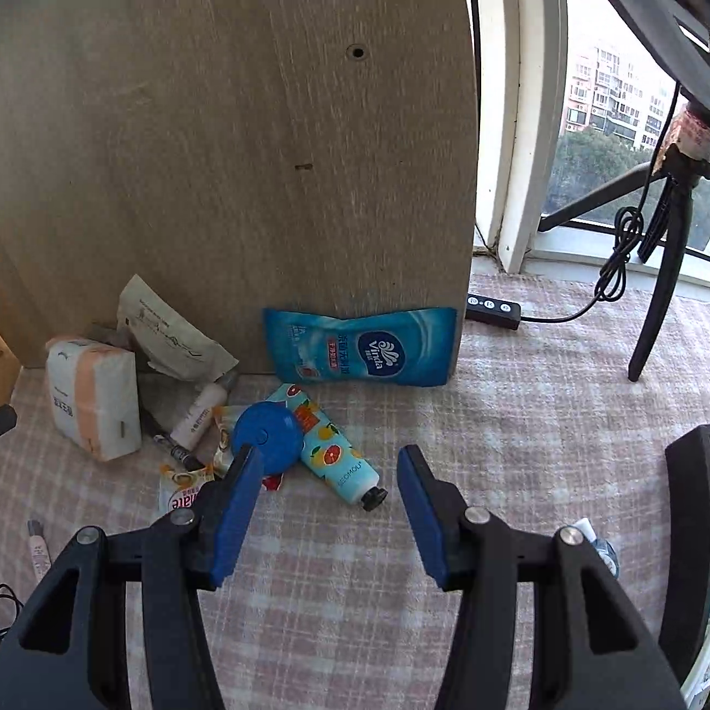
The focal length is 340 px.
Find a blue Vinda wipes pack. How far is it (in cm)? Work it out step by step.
Pixel: (361, 347)
Edge pixels: (268, 347), (453, 346)
Size in pixels = sqrt((453 - 268)^2 + (347 - 346)^2) = 185 px
Real size: about 12.2 cm
Distance from the camera = focal length * real size / size in pixels = 340 * 12.2 / 185 = 22.4 cm
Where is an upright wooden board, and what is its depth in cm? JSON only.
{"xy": [197, 164], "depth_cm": 14.2}
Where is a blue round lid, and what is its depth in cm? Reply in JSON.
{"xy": [268, 437], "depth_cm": 21.2}
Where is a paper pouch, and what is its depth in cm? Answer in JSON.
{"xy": [170, 331], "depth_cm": 20.8}
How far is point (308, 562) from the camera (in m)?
0.185
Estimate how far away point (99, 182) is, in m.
0.149
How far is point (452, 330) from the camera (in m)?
0.197
